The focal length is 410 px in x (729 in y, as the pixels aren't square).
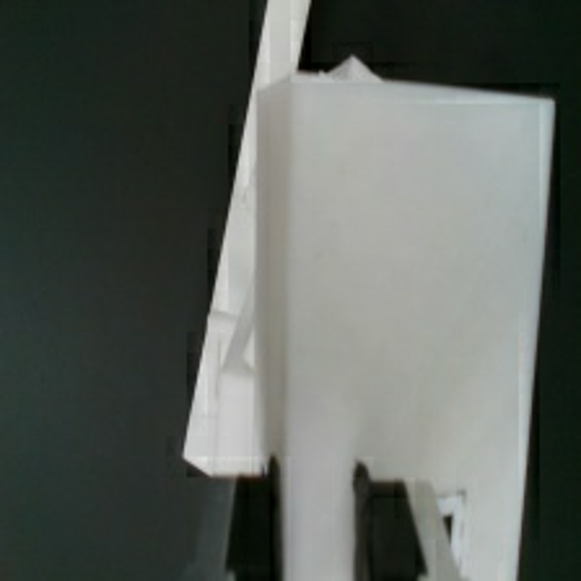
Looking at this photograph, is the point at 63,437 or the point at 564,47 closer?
the point at 564,47

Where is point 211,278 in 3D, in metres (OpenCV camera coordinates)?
(-0.052, -0.003, 0.258)

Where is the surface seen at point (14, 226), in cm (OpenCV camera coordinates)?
(-17.3, -2.0, 25.3)

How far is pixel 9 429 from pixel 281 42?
0.231m

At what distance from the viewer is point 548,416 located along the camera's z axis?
0.889 ft

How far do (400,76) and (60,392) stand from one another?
0.243 meters

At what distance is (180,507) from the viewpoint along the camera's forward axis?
28.2cm

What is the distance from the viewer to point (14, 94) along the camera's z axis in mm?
242

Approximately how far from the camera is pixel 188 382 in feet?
0.878

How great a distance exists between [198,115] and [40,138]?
0.095 meters

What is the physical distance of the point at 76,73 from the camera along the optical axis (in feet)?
0.786

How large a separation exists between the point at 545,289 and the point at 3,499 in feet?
1.209

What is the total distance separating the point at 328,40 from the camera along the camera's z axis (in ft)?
0.776

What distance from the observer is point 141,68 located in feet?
0.784

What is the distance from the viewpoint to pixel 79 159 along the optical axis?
247 mm

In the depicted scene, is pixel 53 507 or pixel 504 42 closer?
pixel 504 42

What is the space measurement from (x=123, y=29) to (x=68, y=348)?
11.9cm

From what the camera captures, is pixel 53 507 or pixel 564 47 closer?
pixel 564 47

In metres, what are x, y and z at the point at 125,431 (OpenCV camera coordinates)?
(-0.112, 0.055, 0.273)

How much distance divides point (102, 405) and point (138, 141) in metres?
0.102

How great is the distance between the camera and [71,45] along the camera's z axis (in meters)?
0.237
